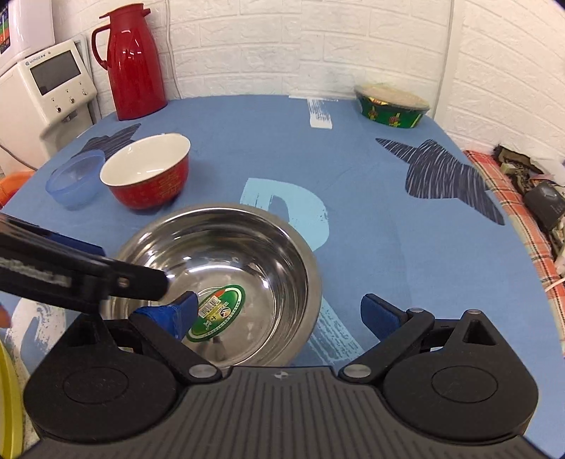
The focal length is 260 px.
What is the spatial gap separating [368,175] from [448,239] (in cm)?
13.2

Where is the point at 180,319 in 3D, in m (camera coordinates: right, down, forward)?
(-0.045, 0.039, 0.106)

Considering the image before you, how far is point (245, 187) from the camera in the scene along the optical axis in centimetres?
30.2

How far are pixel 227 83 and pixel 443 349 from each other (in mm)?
680

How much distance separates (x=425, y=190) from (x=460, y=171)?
120 millimetres

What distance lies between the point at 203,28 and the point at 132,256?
59.9 cm

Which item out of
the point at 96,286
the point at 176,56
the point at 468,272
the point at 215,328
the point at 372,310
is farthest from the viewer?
the point at 176,56

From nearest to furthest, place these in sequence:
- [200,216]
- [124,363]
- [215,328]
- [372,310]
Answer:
[124,363] < [372,310] < [215,328] < [200,216]

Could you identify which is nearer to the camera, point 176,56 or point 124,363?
point 124,363

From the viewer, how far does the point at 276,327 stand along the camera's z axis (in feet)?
0.481

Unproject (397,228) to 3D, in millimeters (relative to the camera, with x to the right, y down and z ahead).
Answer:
(119, -2, 254)

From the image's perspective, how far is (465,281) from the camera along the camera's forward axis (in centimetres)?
20.4

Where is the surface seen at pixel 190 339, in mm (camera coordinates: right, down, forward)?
(-59, 71, 153)

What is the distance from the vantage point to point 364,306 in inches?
5.04

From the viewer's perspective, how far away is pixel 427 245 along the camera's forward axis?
0.237 m

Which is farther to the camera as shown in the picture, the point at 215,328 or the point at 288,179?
the point at 288,179

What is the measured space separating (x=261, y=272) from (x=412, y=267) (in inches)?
5.50

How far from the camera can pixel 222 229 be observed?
0.185 m

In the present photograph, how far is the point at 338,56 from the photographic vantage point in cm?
50.2

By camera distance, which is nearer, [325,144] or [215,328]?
[215,328]

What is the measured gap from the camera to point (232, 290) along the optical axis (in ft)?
0.576

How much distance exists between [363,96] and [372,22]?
20.9 cm

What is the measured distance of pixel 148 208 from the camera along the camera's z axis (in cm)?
27.8
